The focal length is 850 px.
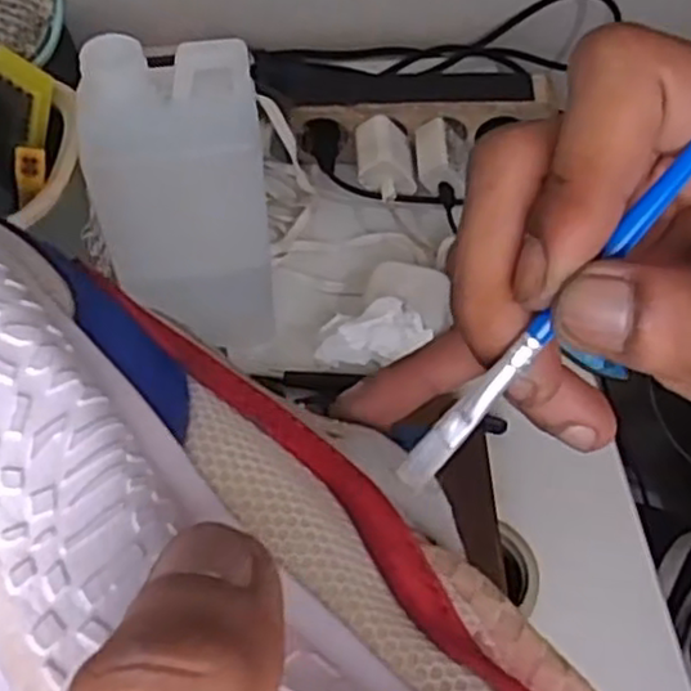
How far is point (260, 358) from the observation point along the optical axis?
0.549 meters

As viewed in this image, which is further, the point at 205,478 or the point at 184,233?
the point at 184,233

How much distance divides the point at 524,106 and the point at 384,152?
113mm

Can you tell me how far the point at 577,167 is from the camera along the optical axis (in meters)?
0.155

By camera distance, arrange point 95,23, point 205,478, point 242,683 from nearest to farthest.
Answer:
point 242,683
point 205,478
point 95,23

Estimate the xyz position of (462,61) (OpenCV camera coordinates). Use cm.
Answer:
(9.9, -24.1, 70.8)

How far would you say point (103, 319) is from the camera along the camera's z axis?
0.515ft

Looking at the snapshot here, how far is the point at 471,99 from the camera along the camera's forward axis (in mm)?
606

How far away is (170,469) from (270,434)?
2.8cm

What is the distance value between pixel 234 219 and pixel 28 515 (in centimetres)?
34.2

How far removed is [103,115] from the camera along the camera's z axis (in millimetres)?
384

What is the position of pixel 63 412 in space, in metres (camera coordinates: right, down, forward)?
(-0.041, 0.010, 0.125)

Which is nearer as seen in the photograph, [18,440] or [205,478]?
[18,440]

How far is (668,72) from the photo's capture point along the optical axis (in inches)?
5.96

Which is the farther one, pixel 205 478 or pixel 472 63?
pixel 472 63

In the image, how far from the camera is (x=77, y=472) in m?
0.122

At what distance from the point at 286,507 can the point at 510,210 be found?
74mm

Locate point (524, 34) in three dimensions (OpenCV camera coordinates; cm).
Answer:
(15.4, -26.9, 71.7)

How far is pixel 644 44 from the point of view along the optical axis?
149mm

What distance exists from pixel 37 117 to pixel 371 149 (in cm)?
23.5

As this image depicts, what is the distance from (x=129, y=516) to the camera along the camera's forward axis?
123 mm

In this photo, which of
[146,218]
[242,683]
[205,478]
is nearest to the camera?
[242,683]

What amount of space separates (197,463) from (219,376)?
28 millimetres
